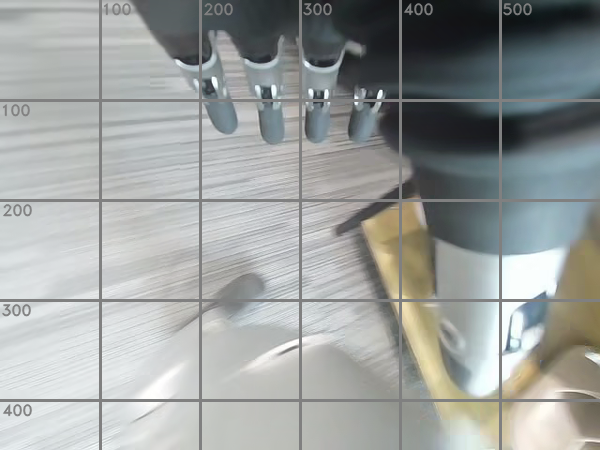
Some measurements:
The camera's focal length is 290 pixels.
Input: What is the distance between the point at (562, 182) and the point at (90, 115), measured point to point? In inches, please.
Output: 29.4
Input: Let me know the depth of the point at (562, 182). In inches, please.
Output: 2.8
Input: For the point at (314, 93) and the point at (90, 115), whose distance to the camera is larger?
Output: point at (90, 115)
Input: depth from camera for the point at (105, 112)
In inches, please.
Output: 23.4
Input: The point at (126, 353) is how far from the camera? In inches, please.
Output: 20.1
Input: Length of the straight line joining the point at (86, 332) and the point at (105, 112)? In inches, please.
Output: 16.8
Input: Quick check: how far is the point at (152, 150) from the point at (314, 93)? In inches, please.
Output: 22.1
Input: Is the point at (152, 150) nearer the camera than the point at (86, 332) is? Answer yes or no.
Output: No.
